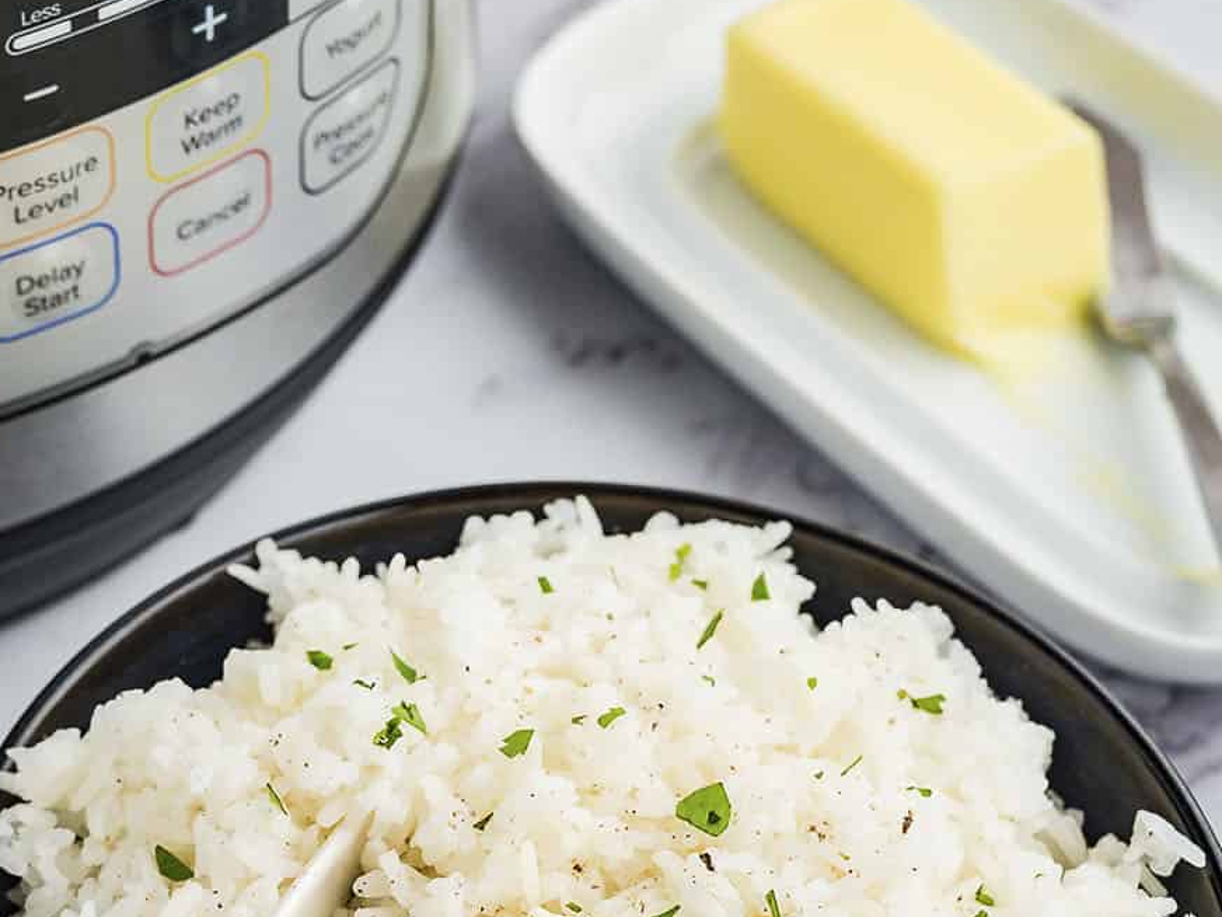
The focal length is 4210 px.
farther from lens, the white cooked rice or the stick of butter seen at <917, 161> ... The stick of butter
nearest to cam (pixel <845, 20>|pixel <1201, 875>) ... Pixel <1201, 875>
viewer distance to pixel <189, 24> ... 68.0 cm
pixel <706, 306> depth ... 80.6 cm
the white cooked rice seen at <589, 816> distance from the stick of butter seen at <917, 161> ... 18.9 cm
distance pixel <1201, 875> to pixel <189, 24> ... 20.9 cm
